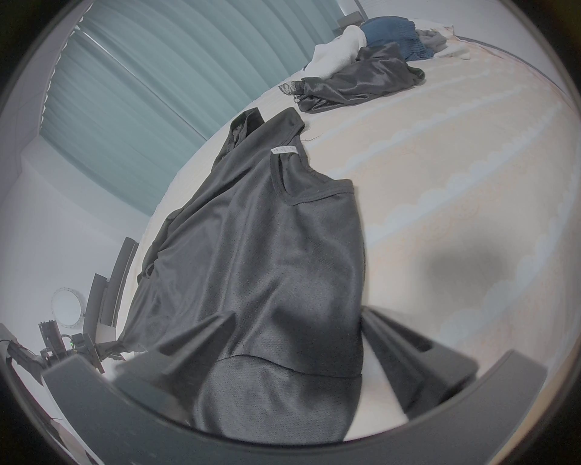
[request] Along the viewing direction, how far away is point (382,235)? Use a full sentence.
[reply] Seen from the camera, point (382,235) lies at a depth of 96 mm.
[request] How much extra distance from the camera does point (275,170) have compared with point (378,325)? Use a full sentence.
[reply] How much farther point (275,170) is than point (378,325) from the camera: 117 mm.
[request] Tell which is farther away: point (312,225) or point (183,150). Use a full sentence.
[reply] Between point (312,225) and point (183,150), the object deeper in the scene is point (183,150).
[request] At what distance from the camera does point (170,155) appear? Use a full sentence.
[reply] Relative to the camera, point (170,155) sits at a depth of 1350 mm.
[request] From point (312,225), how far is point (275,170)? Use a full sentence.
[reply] The real-world distance between point (312,225) and point (275,170) is approximately 97 mm.
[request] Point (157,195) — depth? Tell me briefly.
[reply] The depth at point (157,195) is 1704 mm.
